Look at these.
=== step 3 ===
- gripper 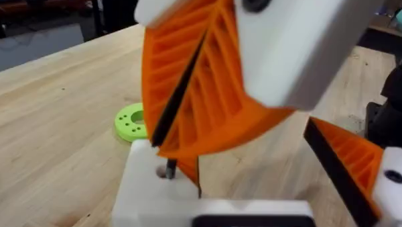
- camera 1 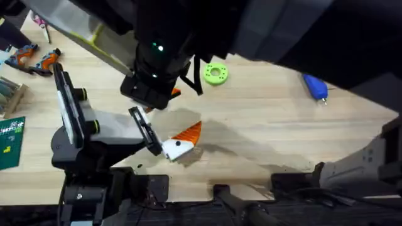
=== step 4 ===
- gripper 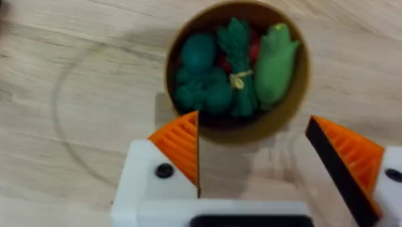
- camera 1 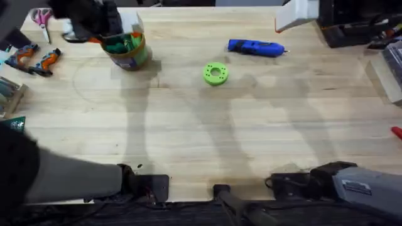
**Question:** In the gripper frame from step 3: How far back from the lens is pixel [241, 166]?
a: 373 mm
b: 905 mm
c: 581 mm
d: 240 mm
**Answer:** a

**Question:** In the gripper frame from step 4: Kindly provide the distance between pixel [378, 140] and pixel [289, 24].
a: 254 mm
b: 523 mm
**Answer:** a

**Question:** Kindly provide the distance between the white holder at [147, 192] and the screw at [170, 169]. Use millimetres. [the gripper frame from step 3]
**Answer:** 15 mm.

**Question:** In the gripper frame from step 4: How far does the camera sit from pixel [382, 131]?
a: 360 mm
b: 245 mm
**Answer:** a

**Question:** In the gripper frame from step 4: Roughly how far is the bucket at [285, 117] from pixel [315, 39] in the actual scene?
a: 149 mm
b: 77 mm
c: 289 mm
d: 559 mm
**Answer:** a

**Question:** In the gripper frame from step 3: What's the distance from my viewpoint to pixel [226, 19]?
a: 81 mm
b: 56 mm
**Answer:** a

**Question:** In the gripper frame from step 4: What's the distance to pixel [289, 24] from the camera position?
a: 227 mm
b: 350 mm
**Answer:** a

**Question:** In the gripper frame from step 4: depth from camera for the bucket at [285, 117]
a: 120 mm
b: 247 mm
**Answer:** b

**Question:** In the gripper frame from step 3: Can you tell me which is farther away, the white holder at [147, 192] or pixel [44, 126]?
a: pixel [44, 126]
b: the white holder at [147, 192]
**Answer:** a

